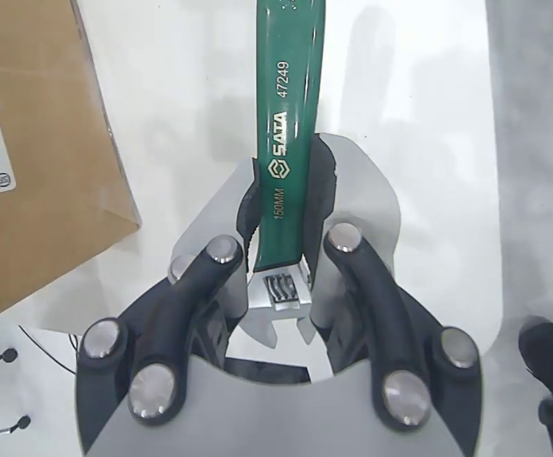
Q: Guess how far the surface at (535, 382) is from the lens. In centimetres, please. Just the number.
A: 81.5
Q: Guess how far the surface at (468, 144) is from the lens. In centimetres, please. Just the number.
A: 14.9
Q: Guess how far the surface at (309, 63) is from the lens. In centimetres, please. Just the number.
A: 9.9
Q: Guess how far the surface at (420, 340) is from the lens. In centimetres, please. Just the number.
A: 7.6
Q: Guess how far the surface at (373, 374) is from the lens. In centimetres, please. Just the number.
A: 6.7
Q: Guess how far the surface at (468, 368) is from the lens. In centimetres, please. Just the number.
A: 7.0
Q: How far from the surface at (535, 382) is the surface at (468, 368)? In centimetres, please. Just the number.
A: 100.5
